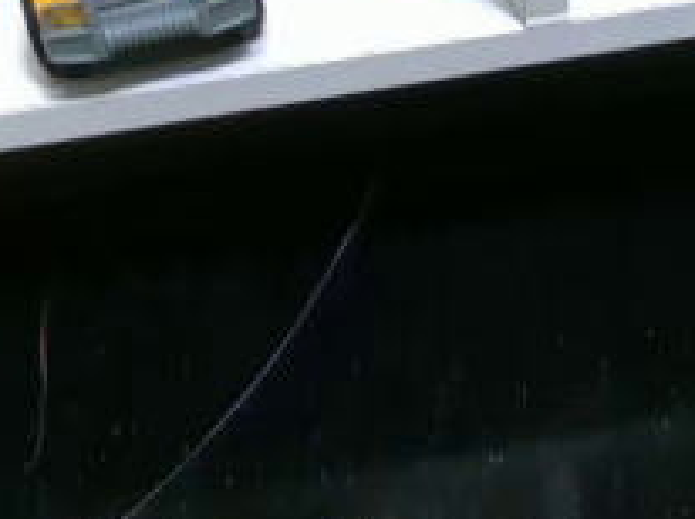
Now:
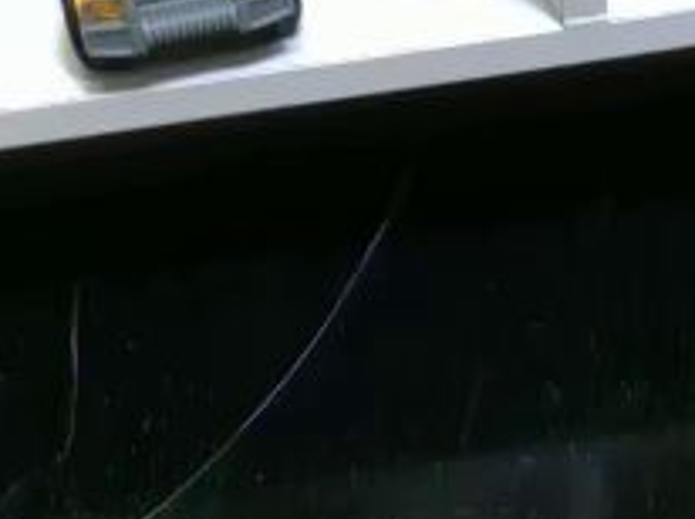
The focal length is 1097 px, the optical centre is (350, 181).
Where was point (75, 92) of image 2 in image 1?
[38, 99]
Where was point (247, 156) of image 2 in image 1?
[217, 159]
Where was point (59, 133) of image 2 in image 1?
[22, 140]
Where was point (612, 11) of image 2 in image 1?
[573, 11]
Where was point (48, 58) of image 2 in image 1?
[11, 65]
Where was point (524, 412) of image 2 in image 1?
[493, 411]
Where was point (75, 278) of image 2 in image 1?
[45, 284]
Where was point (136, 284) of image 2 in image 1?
[106, 290]
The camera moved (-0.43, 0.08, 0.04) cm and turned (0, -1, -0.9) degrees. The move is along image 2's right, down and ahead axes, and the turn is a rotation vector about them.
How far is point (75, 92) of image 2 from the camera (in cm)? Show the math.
Match in image 1: (38, 99)
Lens distortion: small
Without the rotation = (38, 99) rotated by (0, 1, 0.9) degrees = (60, 95)
Shift in x = 60 − 75 = -15 px
Pixels from centre = 60 − 350 = -290 px
Depth = (focal length × move right − pixels from centre × move ahead) ÷ shift = (1097 × (-0.43) − (-290) × 0.04) ÷ (-15) = (-471.71 − (-11.6)) ÷ (-15) = -460.11 ÷ (-15) = 30.7 cm
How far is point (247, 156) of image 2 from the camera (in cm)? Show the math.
Match in image 1: (217, 159)
Lens distortion: small
Without the rotation = (217, 159) rotated by (0, 1, 0.9) degrees = (237, 157)
Shift in x = 237 − 247 = -10 px
Pixels from centre = 237 − 350 = -113 px
Depth = (focal length × move right − pixels from centre × move ahead) ÷ shift = (1097 × (-0.43) − (-113) × 0.04) ÷ (-10) = (-471.71 − (-4.52)) ÷ (-10) = -467.19 ÷ (-10) = 46.7 cm
